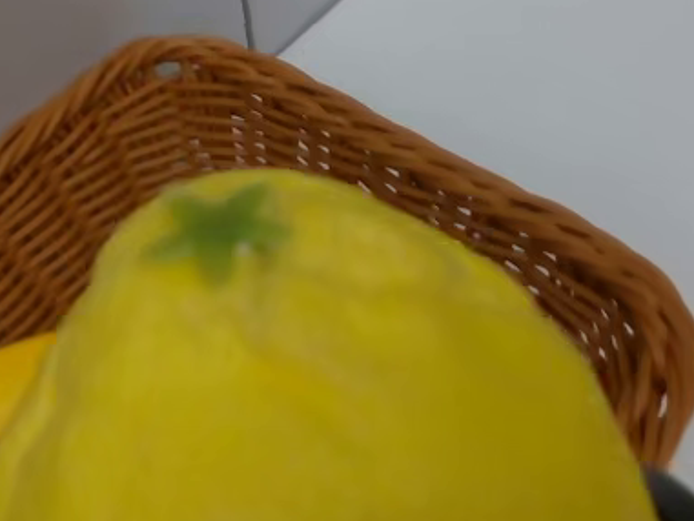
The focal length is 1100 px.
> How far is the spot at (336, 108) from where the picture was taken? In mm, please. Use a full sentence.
The camera is separated from the spot at (336, 108) by 298 millimeters.
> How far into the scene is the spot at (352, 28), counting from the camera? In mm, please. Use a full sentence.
In camera coordinates, the spot at (352, 28) has a depth of 395 millimeters.
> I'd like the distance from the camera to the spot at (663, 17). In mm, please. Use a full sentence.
Judging by eye, the spot at (663, 17) is 383 millimeters from the camera.
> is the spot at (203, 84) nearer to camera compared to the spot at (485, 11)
yep
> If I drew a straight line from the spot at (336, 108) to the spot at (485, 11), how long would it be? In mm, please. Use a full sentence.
The distance from the spot at (336, 108) to the spot at (485, 11) is 119 millimeters.
